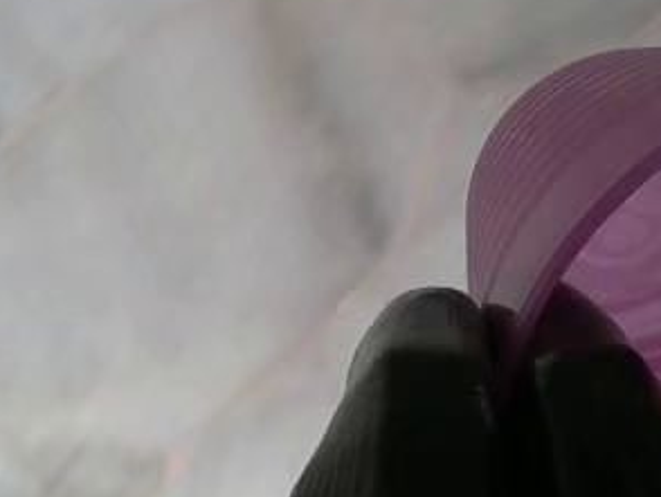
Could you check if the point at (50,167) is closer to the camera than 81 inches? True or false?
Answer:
True.
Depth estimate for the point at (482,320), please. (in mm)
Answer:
84 millimetres.
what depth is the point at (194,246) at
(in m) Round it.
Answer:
0.79 metres.
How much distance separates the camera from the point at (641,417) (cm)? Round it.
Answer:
6 centimetres.
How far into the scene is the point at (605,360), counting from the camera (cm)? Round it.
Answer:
7 centimetres.
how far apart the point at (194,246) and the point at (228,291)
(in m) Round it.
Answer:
0.05 metres.
